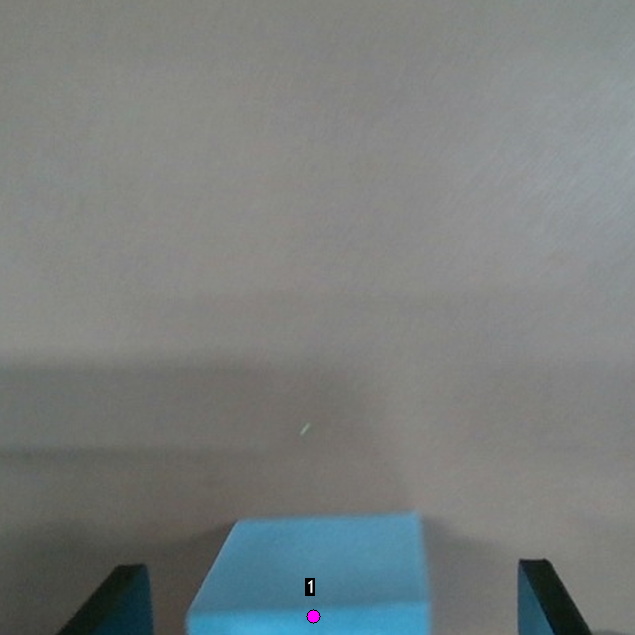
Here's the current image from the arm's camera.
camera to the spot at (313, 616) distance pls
About 137 mm from the camera.
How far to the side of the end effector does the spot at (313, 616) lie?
3 mm left, roughly.
